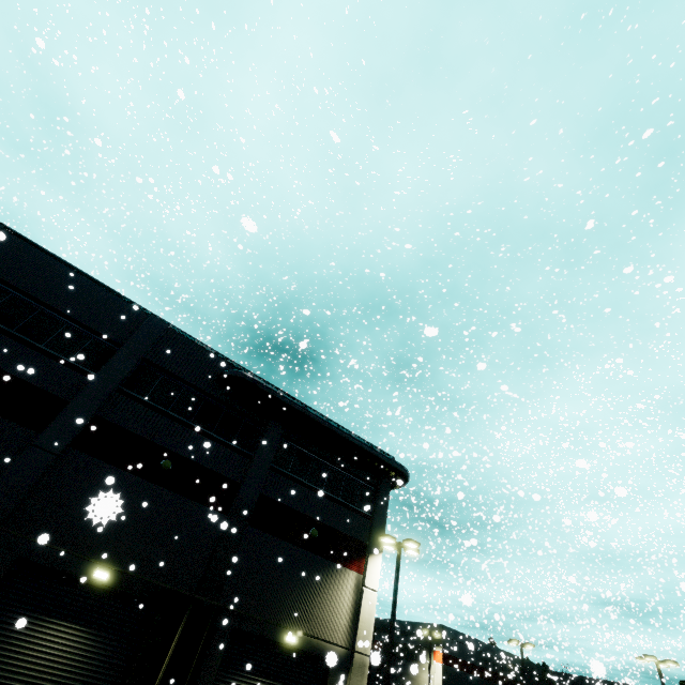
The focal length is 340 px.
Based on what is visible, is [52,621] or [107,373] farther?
[107,373]

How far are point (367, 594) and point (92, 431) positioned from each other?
49.4 feet

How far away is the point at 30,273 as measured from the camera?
50.6 feet

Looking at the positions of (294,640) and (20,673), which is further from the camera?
(294,640)

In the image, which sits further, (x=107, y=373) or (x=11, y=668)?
(x=107, y=373)

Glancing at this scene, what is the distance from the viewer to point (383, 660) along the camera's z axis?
4425 cm

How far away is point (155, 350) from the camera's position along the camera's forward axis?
17109 mm

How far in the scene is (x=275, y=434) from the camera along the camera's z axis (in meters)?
18.6

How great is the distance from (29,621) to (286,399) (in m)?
11.9

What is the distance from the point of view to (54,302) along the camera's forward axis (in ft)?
50.6

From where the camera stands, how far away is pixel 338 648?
15625 millimetres

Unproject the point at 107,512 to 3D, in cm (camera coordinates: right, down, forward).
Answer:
(-99, 72, 145)

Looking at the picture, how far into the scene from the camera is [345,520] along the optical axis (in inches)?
741

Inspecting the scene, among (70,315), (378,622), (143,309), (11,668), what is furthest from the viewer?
(378,622)

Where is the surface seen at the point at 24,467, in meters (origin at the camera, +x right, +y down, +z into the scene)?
(-11.34, 4.44, 12.20)

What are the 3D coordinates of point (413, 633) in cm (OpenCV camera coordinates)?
(899, 3669, 4325)

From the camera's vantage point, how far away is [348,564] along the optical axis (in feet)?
58.2

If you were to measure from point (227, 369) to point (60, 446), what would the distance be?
774 centimetres

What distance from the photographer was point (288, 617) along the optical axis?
15.0 m

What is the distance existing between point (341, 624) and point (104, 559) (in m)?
10.9

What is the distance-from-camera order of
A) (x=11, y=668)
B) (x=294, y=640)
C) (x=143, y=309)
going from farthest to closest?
(x=143, y=309) → (x=294, y=640) → (x=11, y=668)

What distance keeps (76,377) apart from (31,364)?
1574 millimetres

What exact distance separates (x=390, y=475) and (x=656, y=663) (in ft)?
83.1
